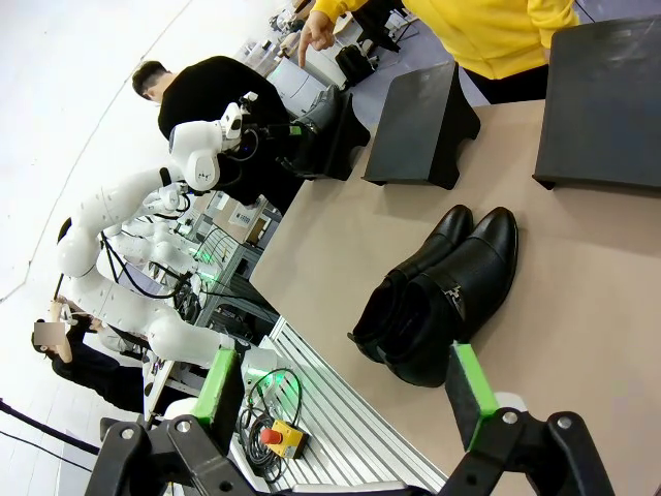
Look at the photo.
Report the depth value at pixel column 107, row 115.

3.76 m

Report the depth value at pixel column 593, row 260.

0.37 m

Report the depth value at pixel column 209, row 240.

2.72 m

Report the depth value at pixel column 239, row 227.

2.17 m

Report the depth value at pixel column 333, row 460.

0.73 m

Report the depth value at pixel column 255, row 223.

2.01 m

